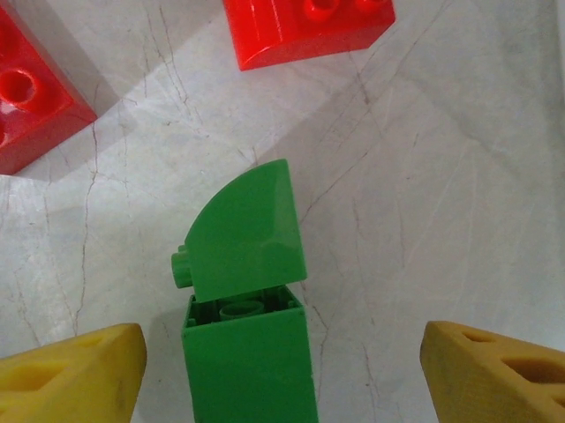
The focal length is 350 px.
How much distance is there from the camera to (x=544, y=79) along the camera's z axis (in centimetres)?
13.6

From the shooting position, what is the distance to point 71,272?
108 millimetres

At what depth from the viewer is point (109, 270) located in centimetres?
11.0

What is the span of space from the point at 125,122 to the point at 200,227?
0.166ft

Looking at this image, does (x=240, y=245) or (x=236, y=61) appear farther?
(x=236, y=61)

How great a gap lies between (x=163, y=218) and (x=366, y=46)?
0.297 ft

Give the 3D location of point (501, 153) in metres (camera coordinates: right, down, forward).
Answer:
(0.087, -0.023, 0.134)

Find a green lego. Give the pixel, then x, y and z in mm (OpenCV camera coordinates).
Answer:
[247, 291], at (-8, 19, 86)

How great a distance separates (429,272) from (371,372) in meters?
0.043

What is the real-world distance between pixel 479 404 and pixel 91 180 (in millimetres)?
117

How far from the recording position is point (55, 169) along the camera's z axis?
10.6 centimetres

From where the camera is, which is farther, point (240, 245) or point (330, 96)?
point (330, 96)

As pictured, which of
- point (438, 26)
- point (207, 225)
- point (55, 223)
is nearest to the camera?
point (207, 225)

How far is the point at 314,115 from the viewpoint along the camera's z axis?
12.0cm

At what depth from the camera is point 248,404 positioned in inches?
3.46

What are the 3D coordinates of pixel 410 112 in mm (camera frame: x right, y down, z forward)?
(48, -37, 126)

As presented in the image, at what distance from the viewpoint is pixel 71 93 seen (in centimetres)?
9.4

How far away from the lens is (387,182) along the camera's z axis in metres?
0.126
